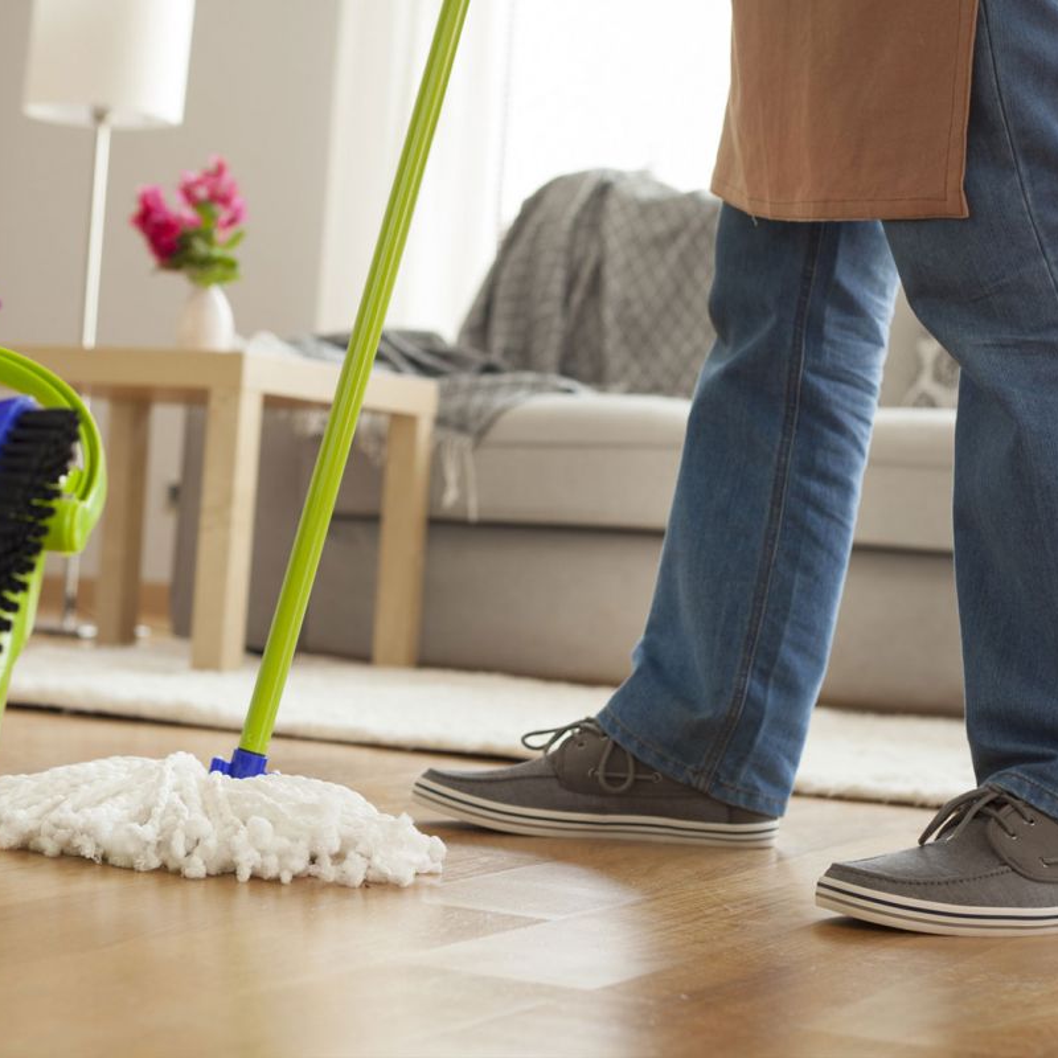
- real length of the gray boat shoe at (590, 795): 0.28 meters
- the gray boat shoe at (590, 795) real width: 0.09 meters
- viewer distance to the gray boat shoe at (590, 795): 2.43 meters
